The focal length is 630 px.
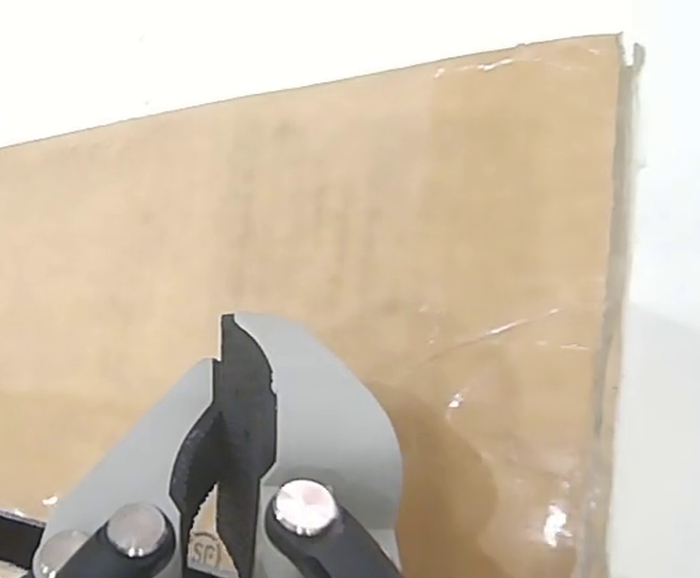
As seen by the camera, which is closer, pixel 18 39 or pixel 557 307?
pixel 557 307

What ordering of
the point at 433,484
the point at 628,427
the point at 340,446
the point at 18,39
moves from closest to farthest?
the point at 340,446, the point at 433,484, the point at 628,427, the point at 18,39

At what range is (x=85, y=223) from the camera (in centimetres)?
16.2

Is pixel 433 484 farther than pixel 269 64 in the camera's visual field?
No

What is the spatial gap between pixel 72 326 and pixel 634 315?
0.218 metres

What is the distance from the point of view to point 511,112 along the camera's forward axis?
13.4 centimetres

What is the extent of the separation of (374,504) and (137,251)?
0.094 meters

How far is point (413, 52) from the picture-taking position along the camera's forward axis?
34.2 centimetres

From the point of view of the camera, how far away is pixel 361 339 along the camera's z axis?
13.3cm

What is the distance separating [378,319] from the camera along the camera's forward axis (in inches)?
5.21

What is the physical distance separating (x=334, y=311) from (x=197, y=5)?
1.163ft

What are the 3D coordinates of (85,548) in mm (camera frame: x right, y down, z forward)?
(-34, 33, 72)

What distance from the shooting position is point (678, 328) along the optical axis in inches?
10.30

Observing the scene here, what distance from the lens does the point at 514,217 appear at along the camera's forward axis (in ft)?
0.424

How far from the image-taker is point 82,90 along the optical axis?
1.438 feet

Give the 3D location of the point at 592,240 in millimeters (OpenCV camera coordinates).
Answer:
(44, -9, 125)

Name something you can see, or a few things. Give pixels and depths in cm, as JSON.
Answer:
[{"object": "box", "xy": [409, 222], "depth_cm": 13.3}]

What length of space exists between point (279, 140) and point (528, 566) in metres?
0.102
